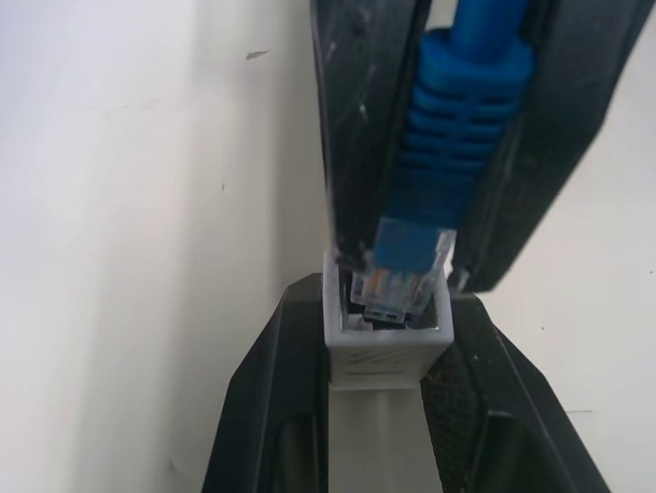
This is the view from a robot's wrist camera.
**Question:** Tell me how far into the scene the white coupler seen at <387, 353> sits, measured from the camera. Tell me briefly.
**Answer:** About 69 millimetres from the camera.

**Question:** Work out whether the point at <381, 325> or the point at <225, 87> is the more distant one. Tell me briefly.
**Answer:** Farther: the point at <225, 87>

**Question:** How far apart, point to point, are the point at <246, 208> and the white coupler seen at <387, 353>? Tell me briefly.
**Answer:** Somewhere around 61 millimetres.

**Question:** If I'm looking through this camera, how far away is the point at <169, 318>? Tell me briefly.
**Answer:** Maybe 101 millimetres.

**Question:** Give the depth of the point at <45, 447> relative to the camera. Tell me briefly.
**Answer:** 91 millimetres.

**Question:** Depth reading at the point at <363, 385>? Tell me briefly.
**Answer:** Maybe 84 millimetres.

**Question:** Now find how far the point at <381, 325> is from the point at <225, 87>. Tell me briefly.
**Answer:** Roughly 95 millimetres in a straight line.

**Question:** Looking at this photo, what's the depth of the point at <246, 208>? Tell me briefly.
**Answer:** Looks like 113 millimetres.

